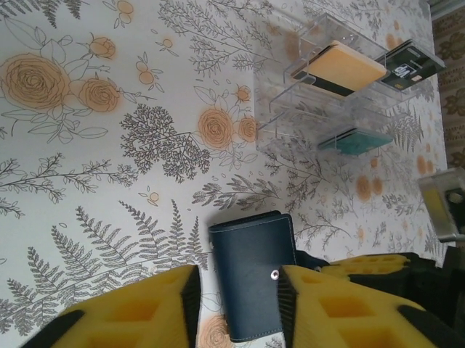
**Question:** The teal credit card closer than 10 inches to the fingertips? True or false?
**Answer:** false

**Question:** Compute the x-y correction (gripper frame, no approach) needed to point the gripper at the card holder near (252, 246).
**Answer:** 0.5 inches to the right, 3.7 inches down

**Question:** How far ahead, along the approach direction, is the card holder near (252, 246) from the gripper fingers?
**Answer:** about 5.0 inches

